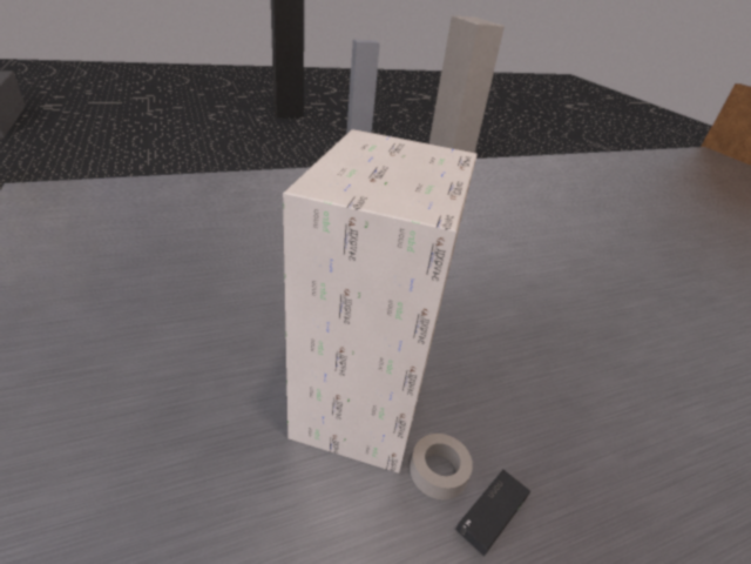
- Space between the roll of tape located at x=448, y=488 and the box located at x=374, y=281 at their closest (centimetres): 0.8 cm
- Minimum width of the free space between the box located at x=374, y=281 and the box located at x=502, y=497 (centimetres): 6.5 cm
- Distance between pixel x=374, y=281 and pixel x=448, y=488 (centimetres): 20.3 cm
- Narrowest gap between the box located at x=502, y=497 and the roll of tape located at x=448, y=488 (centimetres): 1.5 cm
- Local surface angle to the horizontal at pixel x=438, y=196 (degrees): 0 deg
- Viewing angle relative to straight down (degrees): 54 deg
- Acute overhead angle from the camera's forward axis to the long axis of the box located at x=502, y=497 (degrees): 40 deg
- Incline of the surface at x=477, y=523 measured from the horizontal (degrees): 0 deg
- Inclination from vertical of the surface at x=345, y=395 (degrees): 0 deg
